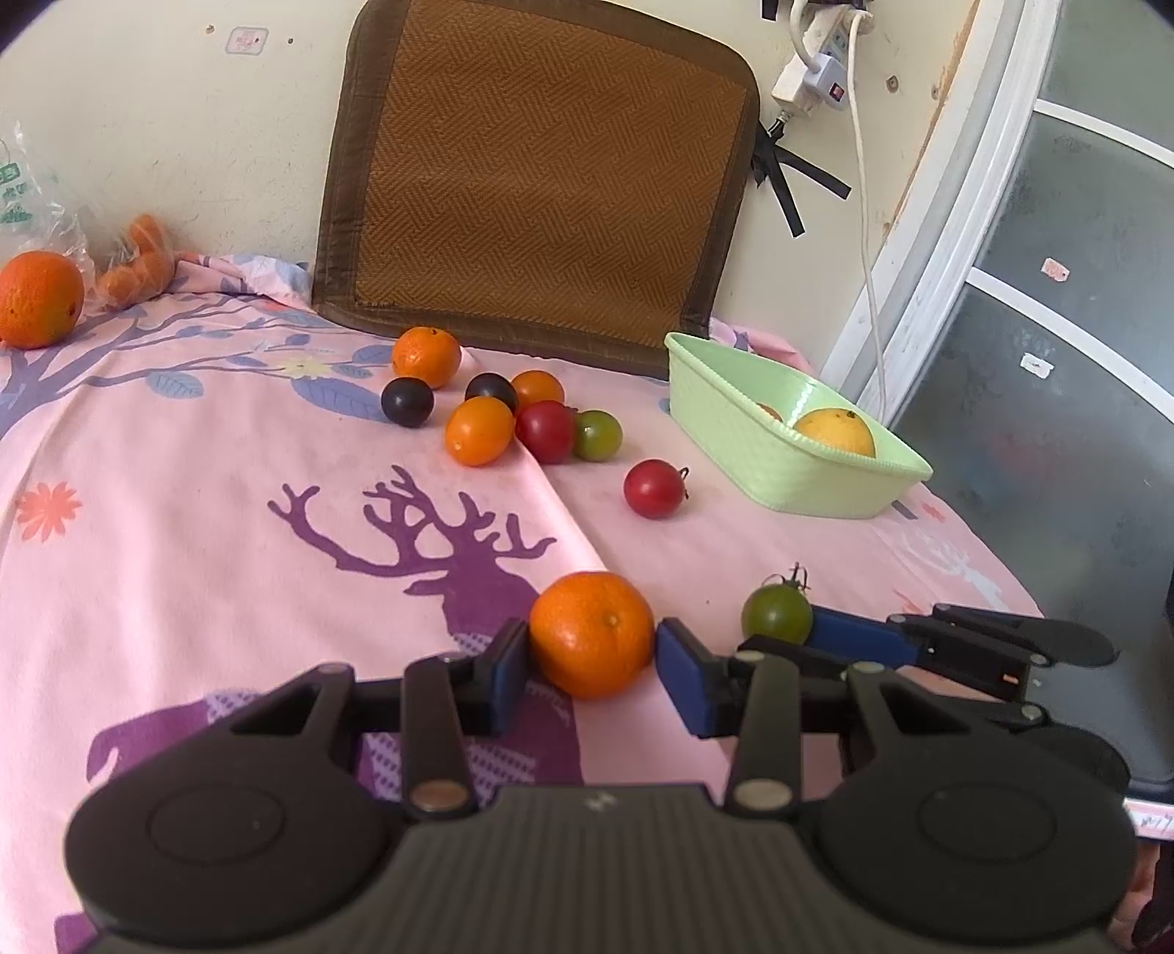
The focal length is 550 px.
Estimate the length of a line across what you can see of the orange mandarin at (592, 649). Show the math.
Physical size ~ 3.7 cm
Edge pixels: (592, 571), (592, 700)
Size in pixels = 700 - 571 = 129 px
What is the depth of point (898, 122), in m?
0.489
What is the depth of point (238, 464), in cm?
18.4
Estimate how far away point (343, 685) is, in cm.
8.7
